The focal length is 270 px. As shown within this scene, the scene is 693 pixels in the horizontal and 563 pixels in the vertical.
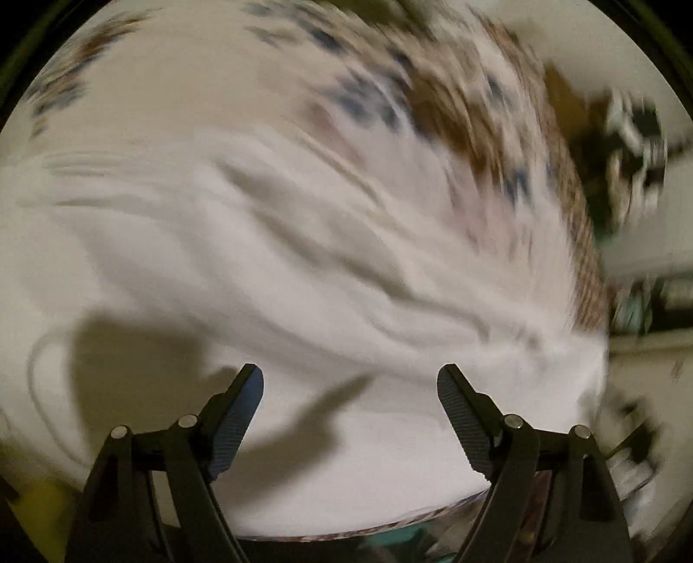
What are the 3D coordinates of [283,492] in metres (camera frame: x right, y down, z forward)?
(-0.044, 0.133, 0.140)

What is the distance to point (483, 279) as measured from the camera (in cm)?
20.7

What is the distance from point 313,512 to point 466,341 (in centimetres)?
17.9

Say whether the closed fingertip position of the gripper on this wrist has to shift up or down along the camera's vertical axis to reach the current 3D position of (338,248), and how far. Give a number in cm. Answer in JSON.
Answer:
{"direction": "up", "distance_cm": 6.4}

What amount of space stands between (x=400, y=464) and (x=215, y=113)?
0.298 metres

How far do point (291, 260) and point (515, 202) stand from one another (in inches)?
9.88

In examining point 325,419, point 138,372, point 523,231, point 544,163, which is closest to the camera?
point 138,372

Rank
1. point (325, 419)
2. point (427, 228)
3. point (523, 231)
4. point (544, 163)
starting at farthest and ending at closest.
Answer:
point (544, 163) > point (523, 231) > point (427, 228) > point (325, 419)

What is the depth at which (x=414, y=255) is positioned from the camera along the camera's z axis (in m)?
0.185

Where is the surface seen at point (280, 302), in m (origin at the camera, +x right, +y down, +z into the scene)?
(-0.041, 0.005, 0.155)

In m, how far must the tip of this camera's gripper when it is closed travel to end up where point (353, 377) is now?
0.041

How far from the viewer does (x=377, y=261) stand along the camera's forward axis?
0.175m

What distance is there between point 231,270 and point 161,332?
2.22 inches

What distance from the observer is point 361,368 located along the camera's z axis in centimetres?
16.9

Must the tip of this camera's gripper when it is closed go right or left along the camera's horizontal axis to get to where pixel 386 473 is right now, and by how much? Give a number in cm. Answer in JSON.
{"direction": "right", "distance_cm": 2.9}

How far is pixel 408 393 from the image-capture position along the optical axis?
18.1 cm

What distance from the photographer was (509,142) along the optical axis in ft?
0.871

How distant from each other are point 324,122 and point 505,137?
0.841 ft

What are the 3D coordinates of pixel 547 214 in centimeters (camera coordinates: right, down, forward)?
(27.2, -11.1, 27.9)

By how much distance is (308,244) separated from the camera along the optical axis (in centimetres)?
16.1

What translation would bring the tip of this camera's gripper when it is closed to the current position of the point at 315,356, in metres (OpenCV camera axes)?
(-0.020, 0.003, 0.029)

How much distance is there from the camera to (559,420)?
0.274m

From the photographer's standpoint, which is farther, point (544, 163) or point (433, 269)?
point (544, 163)

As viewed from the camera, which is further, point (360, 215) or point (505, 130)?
point (505, 130)

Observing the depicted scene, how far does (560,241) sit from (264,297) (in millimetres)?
384

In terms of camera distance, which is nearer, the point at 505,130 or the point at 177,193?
the point at 177,193

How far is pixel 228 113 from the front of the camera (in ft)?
0.475
